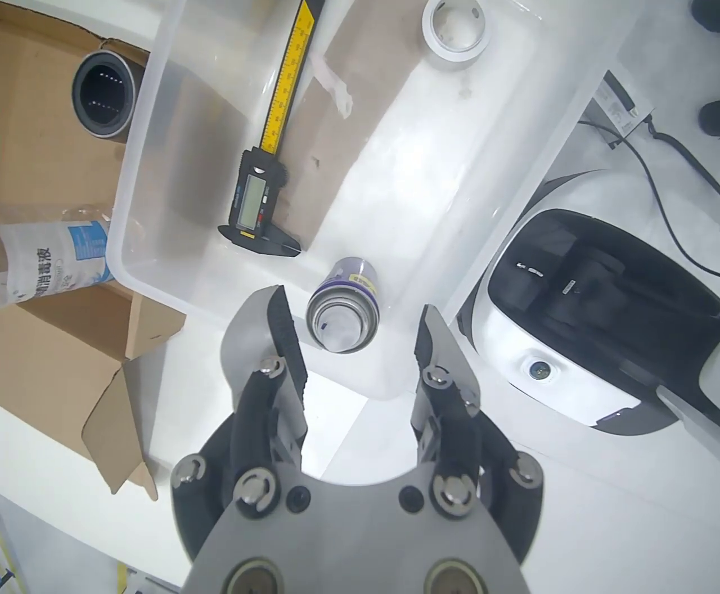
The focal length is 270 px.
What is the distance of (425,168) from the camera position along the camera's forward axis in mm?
211

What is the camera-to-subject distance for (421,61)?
0.615ft

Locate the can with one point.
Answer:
(343, 319)

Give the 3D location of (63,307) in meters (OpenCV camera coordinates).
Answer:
(-0.260, -0.002, 0.223)

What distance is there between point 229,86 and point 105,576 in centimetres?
390.0

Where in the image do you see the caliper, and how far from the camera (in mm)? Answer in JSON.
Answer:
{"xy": [263, 185], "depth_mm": 208}

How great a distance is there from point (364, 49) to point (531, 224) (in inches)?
24.92

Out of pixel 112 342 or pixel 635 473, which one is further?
pixel 635 473

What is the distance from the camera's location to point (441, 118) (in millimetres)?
199

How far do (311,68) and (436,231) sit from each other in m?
0.156

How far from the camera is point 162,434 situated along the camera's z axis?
32.4 centimetres

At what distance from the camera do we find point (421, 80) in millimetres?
191

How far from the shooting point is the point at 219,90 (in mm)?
165

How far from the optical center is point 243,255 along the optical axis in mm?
243

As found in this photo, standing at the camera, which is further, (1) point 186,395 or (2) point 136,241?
(1) point 186,395

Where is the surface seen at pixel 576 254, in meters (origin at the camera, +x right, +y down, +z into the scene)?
(0.574, -0.142, 0.672)

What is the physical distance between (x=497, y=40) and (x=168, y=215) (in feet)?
0.864

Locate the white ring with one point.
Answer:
(453,28)

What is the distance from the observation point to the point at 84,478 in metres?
0.371

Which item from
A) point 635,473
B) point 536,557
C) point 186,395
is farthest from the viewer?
point 536,557
